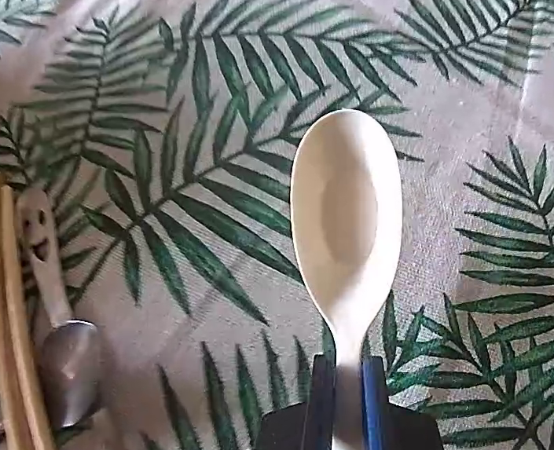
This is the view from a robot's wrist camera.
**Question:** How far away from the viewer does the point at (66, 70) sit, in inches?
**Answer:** approx. 8.3 inches

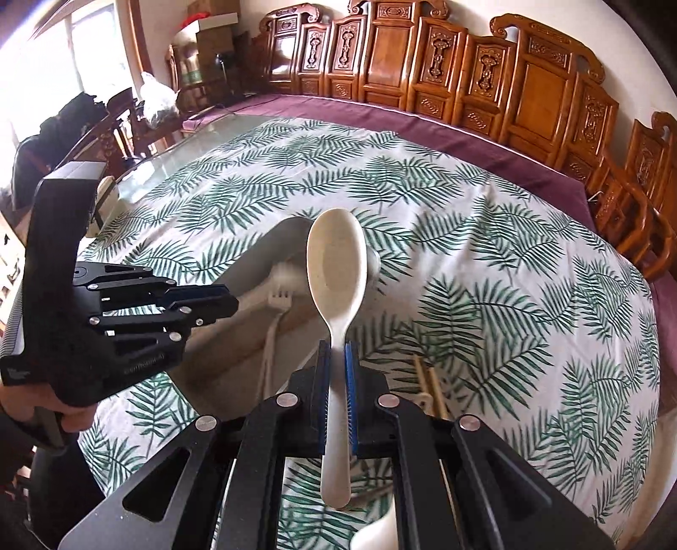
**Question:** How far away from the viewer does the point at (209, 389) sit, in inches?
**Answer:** approx. 8.7 inches

